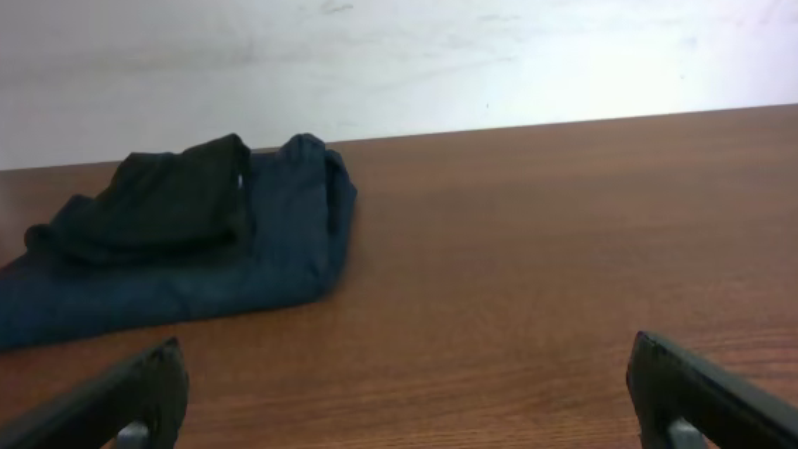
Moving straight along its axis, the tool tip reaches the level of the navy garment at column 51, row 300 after 7 inches.
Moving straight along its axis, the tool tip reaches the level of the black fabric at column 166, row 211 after 10 inches.
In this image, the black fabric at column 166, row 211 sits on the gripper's left.
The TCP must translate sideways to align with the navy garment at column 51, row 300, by 10 inches to the left.
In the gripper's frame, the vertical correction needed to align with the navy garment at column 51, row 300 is 5 inches down.
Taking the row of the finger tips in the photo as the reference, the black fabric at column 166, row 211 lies above it.
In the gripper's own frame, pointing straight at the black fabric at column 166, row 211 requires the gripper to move down.
